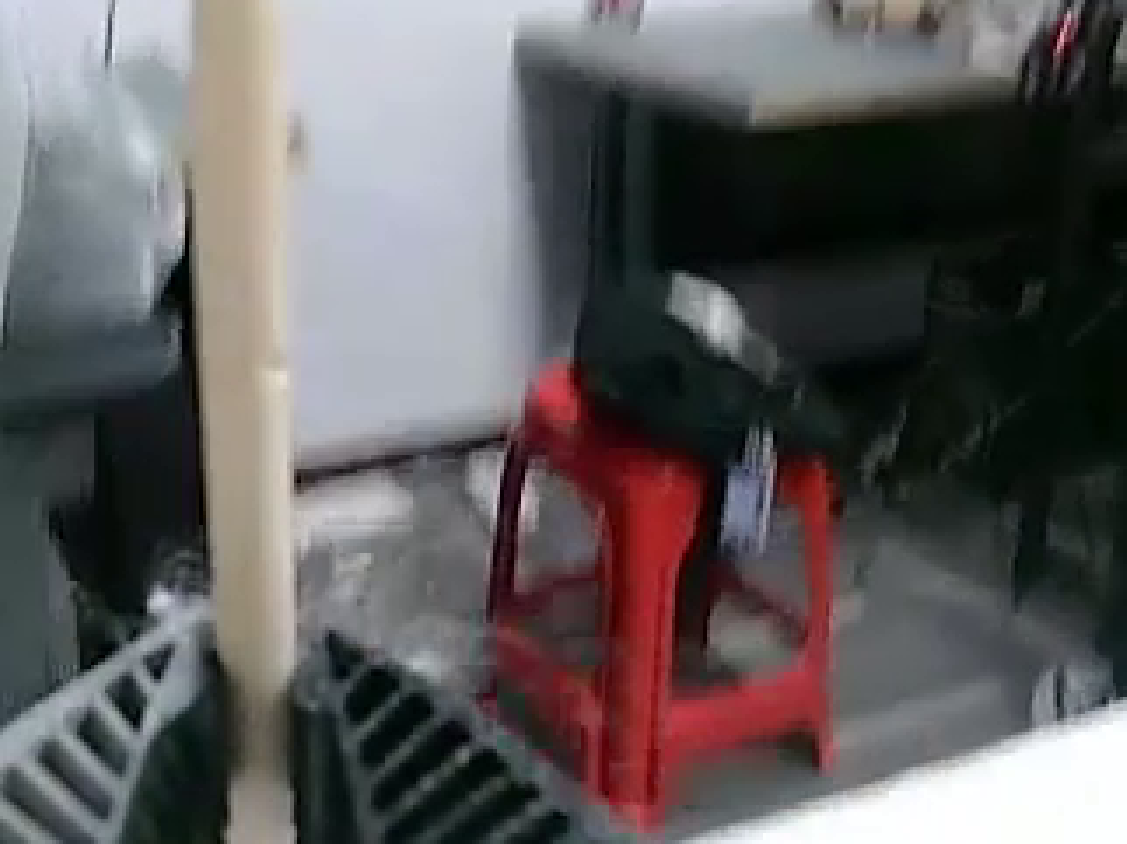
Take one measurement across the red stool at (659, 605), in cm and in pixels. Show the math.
Actual size ≈ 38.6 cm
Edges: (659, 450), (659, 824)
Size in the image = 824 − 450 = 374 px
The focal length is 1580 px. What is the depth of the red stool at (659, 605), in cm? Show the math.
Distance from the camera = focal length × actual size ÷ size in the image = 1580 × 38.6 ÷ 374 = 163.1 cm
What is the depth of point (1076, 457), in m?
2.130
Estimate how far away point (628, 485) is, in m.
1.481
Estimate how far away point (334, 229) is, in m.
2.125
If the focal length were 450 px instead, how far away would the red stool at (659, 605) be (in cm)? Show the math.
Distance from the camera = focal length × actual size ÷ size in the image = 450 × 38.6 ÷ 374 = 46.4 cm
